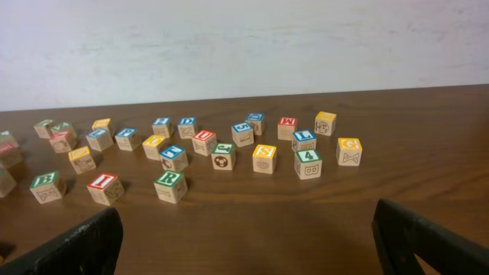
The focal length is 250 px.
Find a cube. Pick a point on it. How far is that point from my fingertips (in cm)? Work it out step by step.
Where the fingertips would meet: pixel (241, 227), depth: about 9.5 cm
Cube: pixel (48, 186), depth: about 34.4 cm
Ahead = object depth - fingertip depth = 34.4 - 9.5 = 24.9 cm
Right of the fingertips: about -27.1 cm
Down from the fingertips: about 3.6 cm
Distance = sqrt(ahead^2 + right^2 + down^2) = sqrt(24.9^2 + (-27.1)^2 + 3.6^2) = 37.0 cm
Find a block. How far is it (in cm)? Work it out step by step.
Location: (105, 188)
Edge pixels: (93, 199), (118, 178)
Span in the image = sqrt((118 - 93)^2 + (199 - 178)^2) = 33 px
Real span: about 4.5 cm
Distance from the camera = focal length * real span / span in the image = 250 * 4.5 / 33 = 34.1 cm
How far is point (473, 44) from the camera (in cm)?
52.7
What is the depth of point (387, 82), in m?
0.583
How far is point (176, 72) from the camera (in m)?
0.599
